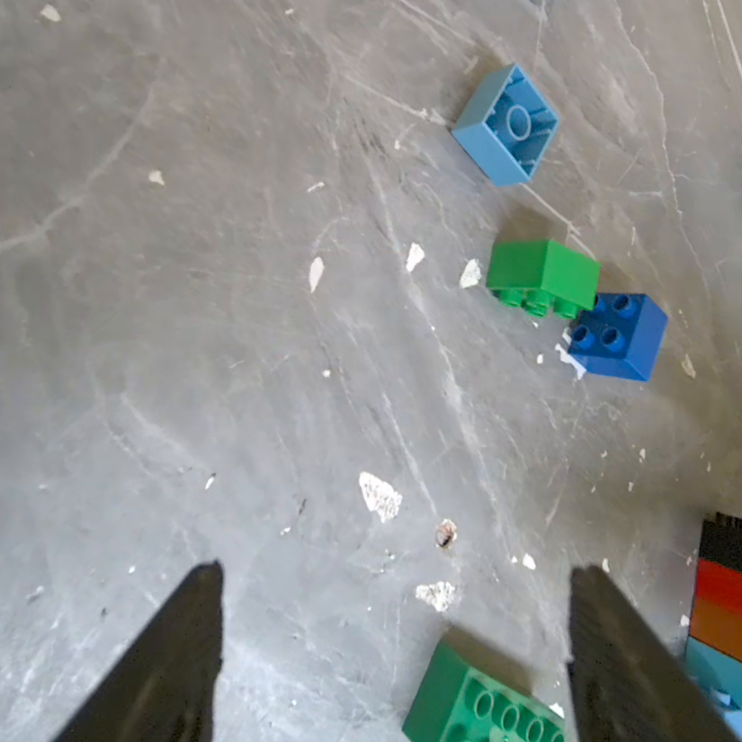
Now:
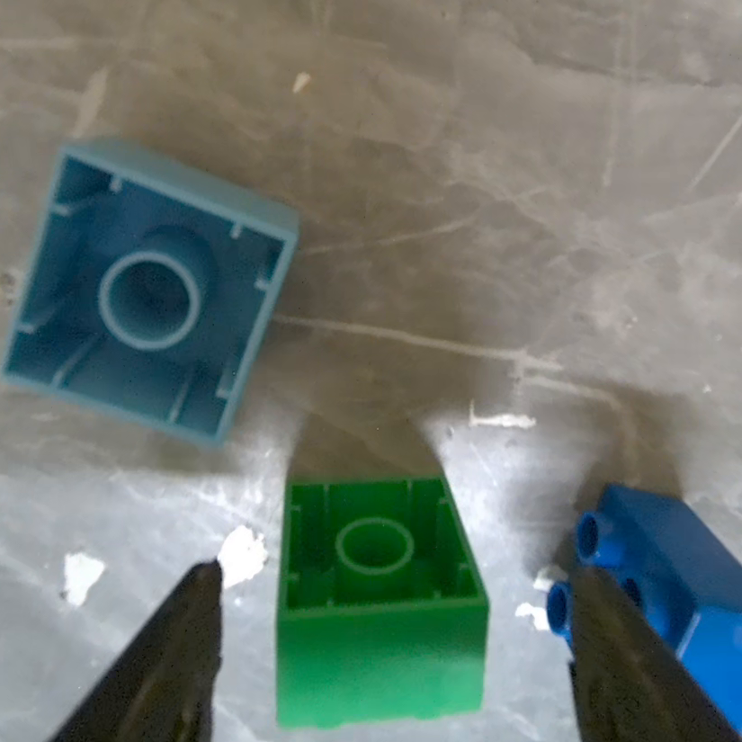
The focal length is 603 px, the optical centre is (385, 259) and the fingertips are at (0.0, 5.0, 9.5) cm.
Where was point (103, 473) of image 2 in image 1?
[437, 209]
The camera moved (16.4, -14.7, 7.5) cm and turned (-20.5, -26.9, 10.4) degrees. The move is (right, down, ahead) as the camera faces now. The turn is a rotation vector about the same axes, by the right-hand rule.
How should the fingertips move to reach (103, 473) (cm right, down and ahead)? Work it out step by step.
In image 1: (437, 209)
Lens distortion: small
Without the rotation = (437, 209) rotated by (20.5, 26.9, -10.4) degrees = (750, -104)
Parallax in x = 750 − 103 = 647 px
Pixels from centre = 750 − 385 = 365 px
Depth = (focal length × move right − pixels from centre × move ahead) ÷ parallax = (603 × 16.4 − 365 × 7.5) ÷ 647 = (9889.2 − 2737.5) ÷ 647 = 7151.7 ÷ 647 = 11.1 cm
Right of the camera ≈ -5.2 cm
Down from the camera ≈ 3.7 cm
Offset = (right, down, depth) − fingertips = (-5.2, 3.7, 11.1) − (0.0, 5.0, 9.5) = (-5.2, -1.3, 1.6) cm
Between the fingers? no
